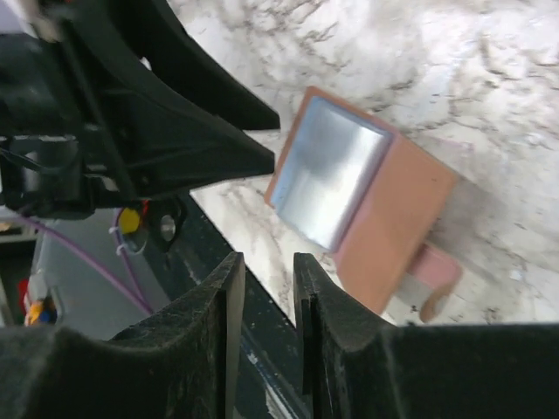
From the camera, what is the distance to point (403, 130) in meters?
0.245

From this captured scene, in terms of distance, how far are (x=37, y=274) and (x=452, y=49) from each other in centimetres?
89.1

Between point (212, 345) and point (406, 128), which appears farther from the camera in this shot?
point (406, 128)

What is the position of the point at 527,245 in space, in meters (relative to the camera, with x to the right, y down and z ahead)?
(0.133, 0.020, 0.199)

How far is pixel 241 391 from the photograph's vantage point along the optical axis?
0.367 m

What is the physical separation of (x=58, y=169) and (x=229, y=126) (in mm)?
265

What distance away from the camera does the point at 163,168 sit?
8.34 inches

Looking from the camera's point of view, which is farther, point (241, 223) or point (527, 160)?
point (241, 223)

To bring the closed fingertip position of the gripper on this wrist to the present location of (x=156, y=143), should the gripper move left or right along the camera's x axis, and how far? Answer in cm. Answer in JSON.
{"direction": "left", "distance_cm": 6.1}

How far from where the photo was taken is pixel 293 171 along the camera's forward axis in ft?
0.976

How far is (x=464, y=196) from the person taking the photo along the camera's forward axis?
8.69 inches

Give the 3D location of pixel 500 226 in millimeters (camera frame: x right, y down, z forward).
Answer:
(124, 10, 208)

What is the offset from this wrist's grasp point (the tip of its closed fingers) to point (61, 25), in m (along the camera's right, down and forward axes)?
(-0.084, -0.093, 0.003)

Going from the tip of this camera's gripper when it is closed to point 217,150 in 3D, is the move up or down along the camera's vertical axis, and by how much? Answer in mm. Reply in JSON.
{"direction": "up", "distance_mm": 51}

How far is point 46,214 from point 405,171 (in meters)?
0.352

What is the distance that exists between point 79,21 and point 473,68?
20.1 centimetres

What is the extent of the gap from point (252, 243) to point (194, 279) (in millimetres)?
102

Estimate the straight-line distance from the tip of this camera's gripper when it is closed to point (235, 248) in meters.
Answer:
0.224

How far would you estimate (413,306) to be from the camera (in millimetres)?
246

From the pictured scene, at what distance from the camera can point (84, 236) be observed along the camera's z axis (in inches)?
24.79

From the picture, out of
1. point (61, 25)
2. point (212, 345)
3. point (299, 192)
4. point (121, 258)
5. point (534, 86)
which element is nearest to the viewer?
point (212, 345)

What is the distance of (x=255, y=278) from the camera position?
35.3 cm

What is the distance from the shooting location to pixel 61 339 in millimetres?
33

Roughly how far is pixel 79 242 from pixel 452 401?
2.338 feet

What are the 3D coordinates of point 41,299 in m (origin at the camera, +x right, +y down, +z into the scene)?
(-0.484, 0.184, 0.772)

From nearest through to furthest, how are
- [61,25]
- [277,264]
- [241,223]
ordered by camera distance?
[61,25] < [277,264] < [241,223]
